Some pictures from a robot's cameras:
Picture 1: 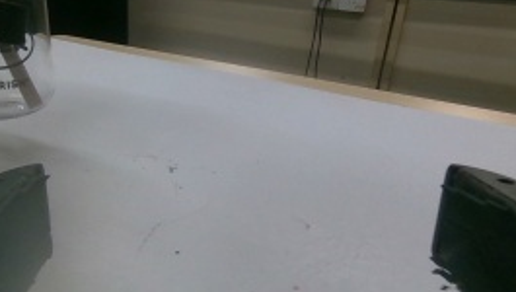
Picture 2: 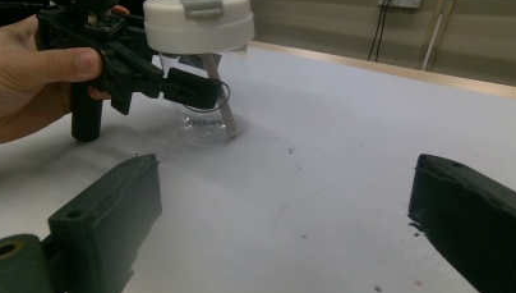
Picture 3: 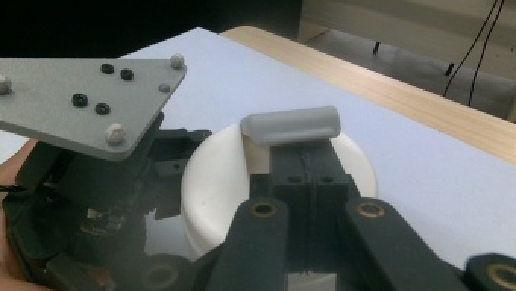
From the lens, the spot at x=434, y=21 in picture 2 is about 1192 millimeters away.
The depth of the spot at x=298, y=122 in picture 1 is 385 millimeters.
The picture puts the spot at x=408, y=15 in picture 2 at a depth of 1227 millimeters.
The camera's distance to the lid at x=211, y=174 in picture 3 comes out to 131 millimeters.
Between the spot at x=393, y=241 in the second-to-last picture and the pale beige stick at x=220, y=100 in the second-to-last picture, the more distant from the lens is the pale beige stick at x=220, y=100 in the second-to-last picture.
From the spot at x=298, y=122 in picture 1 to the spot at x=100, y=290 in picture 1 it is 241 millimeters.
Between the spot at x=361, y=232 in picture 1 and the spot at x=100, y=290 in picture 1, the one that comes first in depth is the spot at x=100, y=290 in picture 1.
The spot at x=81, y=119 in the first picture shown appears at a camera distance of 356 millimeters.
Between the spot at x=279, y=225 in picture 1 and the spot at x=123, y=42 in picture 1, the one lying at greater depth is the spot at x=123, y=42 in picture 1.
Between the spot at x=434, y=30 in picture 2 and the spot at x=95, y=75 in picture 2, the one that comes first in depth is the spot at x=95, y=75 in picture 2.
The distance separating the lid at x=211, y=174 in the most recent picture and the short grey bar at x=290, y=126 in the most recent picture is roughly 48 millimeters.
